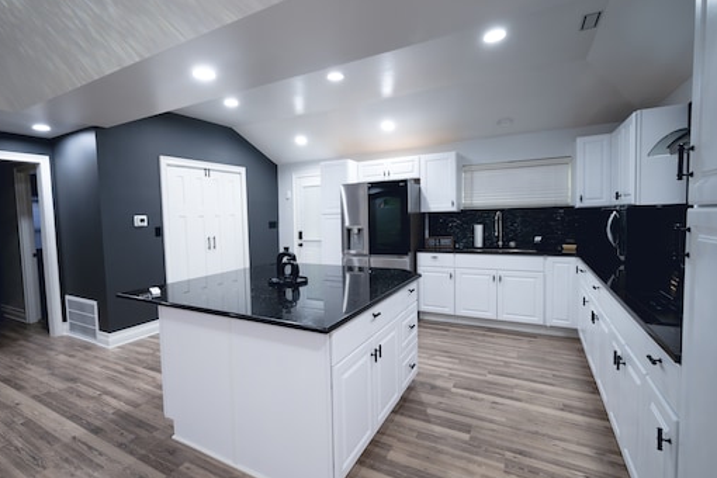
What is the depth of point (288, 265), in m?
2.446
